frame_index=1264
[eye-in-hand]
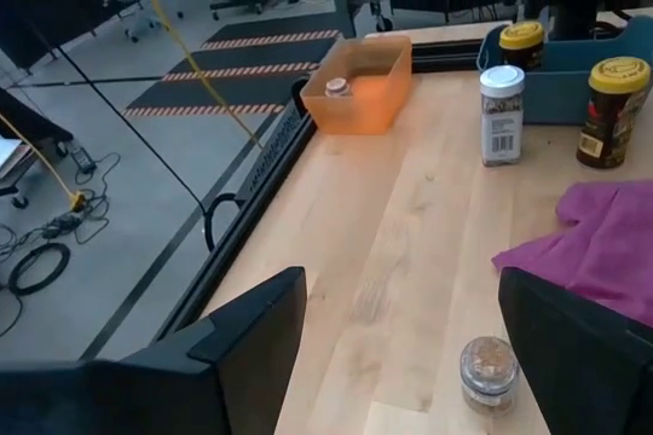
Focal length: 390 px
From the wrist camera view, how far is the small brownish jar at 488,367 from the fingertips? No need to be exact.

around 18 cm

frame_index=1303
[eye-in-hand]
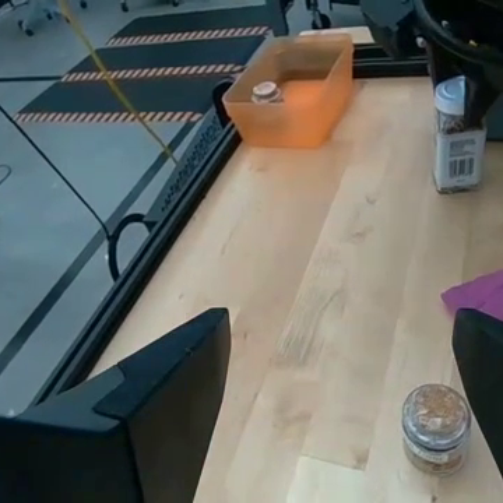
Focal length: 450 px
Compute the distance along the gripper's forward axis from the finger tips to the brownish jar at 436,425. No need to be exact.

around 11 cm

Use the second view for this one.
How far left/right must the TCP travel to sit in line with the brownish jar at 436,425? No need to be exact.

7 cm to the right

